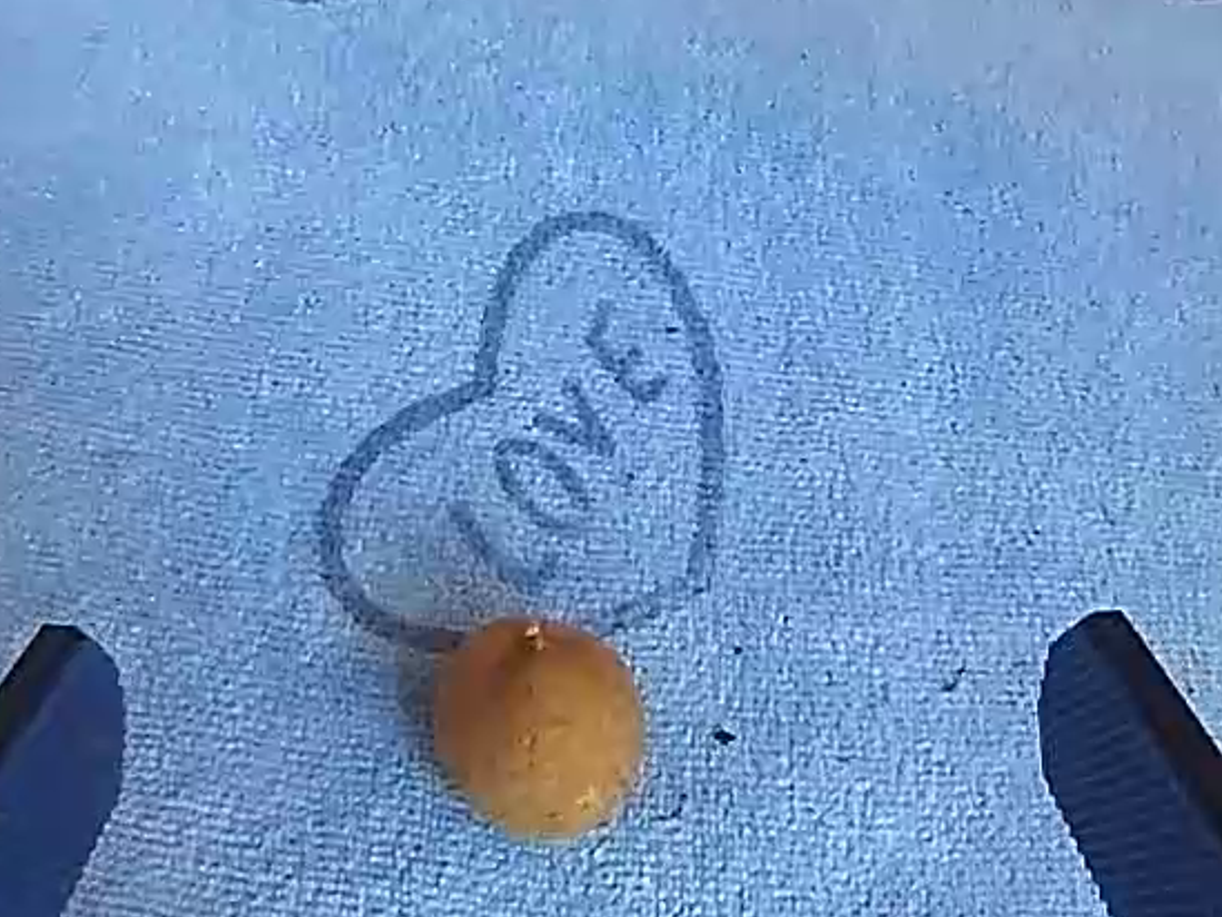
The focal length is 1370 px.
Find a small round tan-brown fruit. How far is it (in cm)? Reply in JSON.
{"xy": [539, 711], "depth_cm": 15.7}
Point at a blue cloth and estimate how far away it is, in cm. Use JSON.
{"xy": [822, 170], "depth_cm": 25.3}
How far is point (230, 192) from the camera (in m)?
0.232
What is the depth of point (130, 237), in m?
0.223
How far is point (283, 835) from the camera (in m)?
0.163
